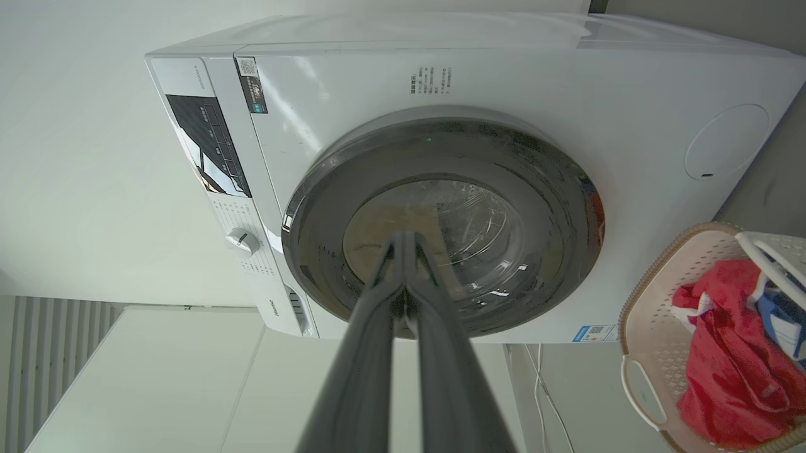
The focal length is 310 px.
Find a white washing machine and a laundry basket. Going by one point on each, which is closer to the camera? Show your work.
White washing machine: at (541, 137), depth ~ 34.9 cm
Laundry basket: at (656, 337), depth ~ 52.0 cm
Depths: 34.9 < 52.0
Answer: white washing machine
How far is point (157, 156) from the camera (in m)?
1.009
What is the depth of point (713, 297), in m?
0.392
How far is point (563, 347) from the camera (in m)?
1.056
